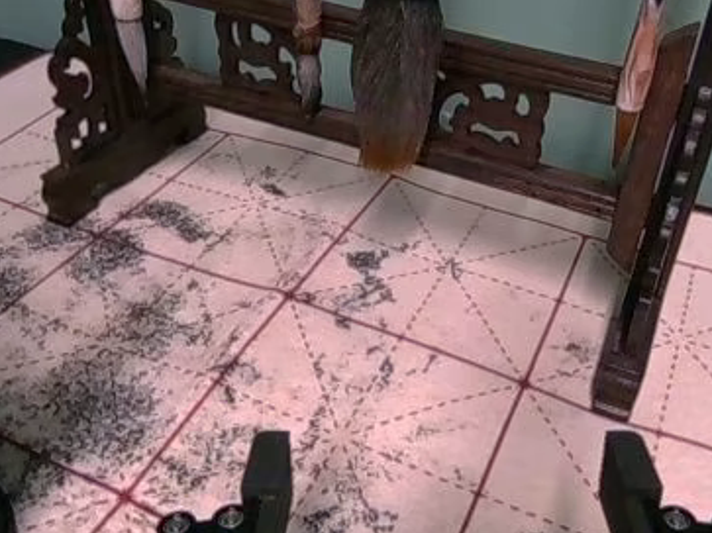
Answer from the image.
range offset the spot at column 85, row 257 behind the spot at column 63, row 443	74 millimetres.
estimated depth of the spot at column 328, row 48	384 millimetres.
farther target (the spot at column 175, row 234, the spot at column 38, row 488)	The spot at column 175, row 234.
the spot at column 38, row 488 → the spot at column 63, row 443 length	17 millimetres.
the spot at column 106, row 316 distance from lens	313 millimetres.
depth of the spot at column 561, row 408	276 millimetres.
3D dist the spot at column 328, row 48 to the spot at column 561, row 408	213 millimetres.
